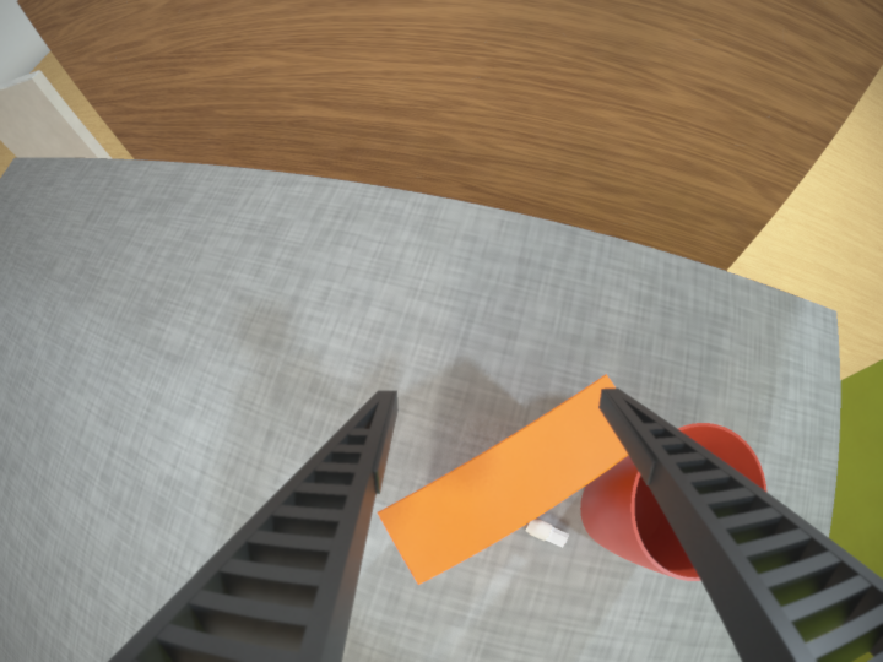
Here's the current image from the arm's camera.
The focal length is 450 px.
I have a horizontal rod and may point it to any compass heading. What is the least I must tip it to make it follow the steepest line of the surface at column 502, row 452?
0 degrees.
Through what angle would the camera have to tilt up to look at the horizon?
67 degrees.
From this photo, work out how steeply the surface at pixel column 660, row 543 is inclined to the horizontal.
86 degrees.
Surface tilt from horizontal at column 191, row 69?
90 degrees.
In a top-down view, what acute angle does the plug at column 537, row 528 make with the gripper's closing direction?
27 degrees.
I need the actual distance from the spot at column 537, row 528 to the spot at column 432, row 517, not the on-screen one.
7 inches.
